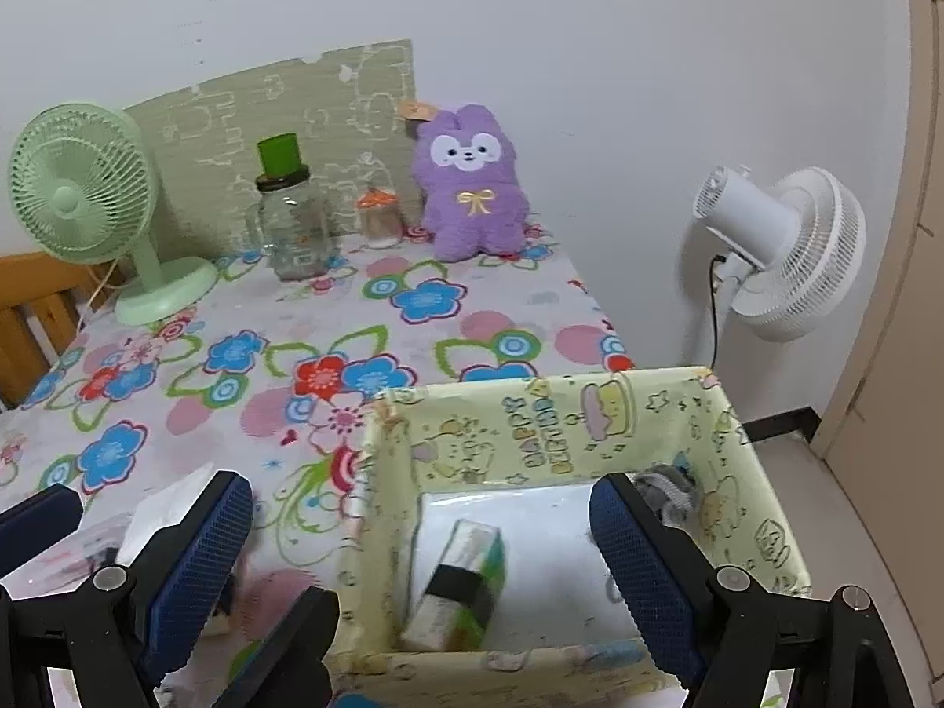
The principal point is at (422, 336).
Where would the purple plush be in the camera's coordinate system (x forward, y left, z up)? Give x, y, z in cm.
(57.9, -5.7, 23.9)
